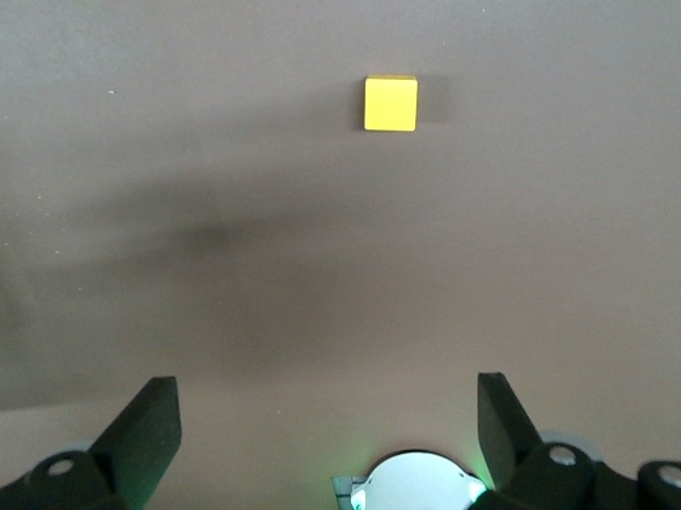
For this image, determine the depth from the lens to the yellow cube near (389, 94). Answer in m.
About 0.484m.

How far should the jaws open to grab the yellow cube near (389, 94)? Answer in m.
About 0.049m.

